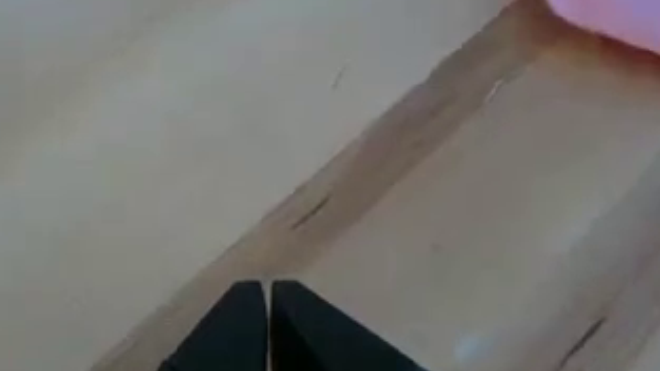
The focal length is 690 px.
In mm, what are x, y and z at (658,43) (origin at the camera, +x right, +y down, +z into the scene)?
(73, -32, 171)

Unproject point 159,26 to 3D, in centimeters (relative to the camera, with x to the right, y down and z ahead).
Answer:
(-4.2, -3.9, 16.4)

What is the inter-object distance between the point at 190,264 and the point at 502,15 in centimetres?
9.9

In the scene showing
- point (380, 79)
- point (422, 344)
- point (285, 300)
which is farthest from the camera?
point (380, 79)

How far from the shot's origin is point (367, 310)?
0.134 meters

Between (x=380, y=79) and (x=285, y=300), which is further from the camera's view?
(x=380, y=79)

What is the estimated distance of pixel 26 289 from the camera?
0.127 meters

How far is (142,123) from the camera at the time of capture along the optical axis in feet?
0.489

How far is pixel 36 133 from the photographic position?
144 millimetres

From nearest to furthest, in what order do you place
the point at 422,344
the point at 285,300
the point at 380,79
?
the point at 285,300 → the point at 422,344 → the point at 380,79

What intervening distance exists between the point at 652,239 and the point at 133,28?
12.2 centimetres

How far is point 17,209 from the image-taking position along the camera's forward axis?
0.135 meters

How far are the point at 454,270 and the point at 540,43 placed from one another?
0.211ft

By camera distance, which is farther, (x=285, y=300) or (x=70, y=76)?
(x=70, y=76)

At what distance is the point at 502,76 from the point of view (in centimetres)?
16.7

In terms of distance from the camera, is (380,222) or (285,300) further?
(380,222)

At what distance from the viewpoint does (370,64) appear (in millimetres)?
165

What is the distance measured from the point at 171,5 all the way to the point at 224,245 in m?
0.067

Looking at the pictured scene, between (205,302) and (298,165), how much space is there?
0.120 feet

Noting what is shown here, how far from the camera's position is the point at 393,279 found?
13.8 centimetres

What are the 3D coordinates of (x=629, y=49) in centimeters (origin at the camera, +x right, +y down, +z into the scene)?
(6.8, -3.1, 17.4)

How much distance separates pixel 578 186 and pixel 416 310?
0.046 meters

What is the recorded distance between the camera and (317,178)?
14.8cm
